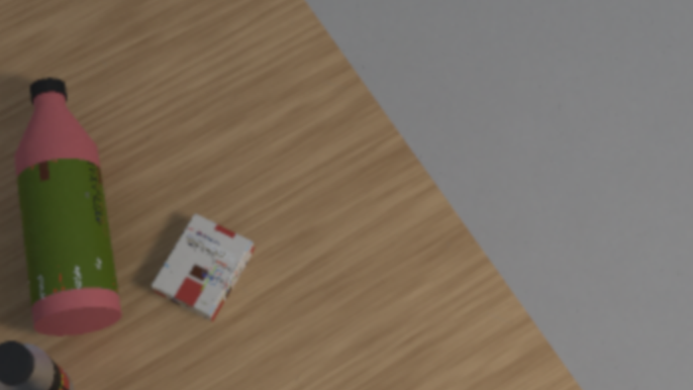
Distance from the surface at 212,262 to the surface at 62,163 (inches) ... 5.6
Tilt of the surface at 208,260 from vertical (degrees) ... 90
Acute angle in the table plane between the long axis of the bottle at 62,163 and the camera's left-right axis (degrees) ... 78
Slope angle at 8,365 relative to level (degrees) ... 0
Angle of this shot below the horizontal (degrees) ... 68
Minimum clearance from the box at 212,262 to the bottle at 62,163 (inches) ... 1.0
